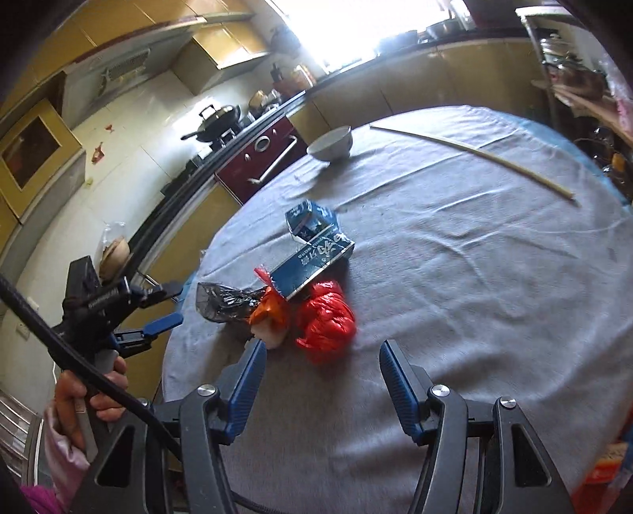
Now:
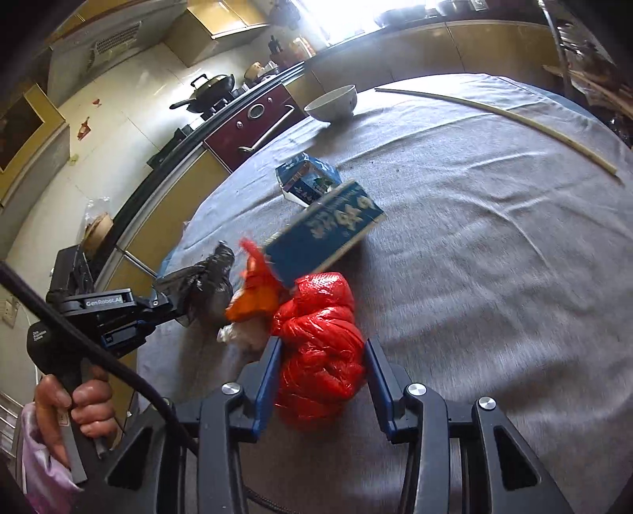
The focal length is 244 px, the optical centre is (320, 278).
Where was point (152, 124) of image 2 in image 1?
[164, 153]
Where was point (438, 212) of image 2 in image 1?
[409, 250]
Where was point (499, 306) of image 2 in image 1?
[446, 319]
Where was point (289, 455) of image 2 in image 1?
[299, 429]
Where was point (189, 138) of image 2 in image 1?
[202, 171]
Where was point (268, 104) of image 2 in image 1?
[273, 137]
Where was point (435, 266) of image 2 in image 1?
[403, 292]
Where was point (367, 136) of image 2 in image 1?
[360, 179]
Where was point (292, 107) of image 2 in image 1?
[295, 138]
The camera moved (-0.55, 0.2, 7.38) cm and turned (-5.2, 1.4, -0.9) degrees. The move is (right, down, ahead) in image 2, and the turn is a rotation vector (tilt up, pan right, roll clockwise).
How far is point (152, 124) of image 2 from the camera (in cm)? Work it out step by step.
Same point in image 1: (164, 153)
Lens distortion: too large to triangulate
Depth ≈ 86.8 cm
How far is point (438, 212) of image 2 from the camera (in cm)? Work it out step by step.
Same point in image 1: (409, 250)
Lens distortion: too large to triangulate
Depth ≈ 17.8 cm
